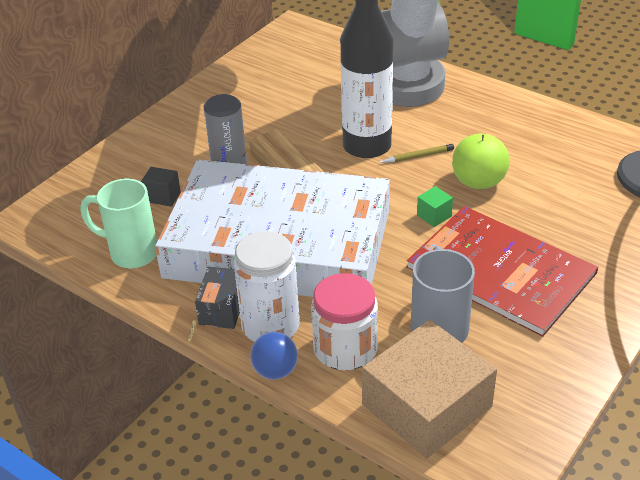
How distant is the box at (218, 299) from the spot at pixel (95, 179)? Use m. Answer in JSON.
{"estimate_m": 0.37}
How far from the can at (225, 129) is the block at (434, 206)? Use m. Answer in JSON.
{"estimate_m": 0.31}
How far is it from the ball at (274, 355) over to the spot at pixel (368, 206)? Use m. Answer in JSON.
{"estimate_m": 0.28}
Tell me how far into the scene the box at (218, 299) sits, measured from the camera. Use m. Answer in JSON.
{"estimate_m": 1.24}
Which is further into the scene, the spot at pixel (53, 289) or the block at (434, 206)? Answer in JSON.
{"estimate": "spot at pixel (53, 289)"}
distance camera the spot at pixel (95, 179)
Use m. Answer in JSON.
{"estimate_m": 1.50}
